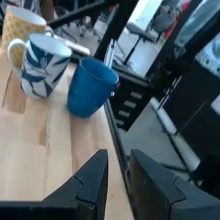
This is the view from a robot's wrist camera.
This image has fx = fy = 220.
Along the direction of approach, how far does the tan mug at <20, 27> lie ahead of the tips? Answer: ~39.0 centimetres
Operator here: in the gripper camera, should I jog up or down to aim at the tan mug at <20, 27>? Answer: Up
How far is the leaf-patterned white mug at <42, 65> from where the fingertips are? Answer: ~32.4 centimetres
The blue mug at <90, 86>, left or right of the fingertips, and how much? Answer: Left: 3.4 centimetres
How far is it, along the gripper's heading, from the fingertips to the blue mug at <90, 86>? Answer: ~31.0 centimetres
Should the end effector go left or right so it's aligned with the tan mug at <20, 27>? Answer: Left
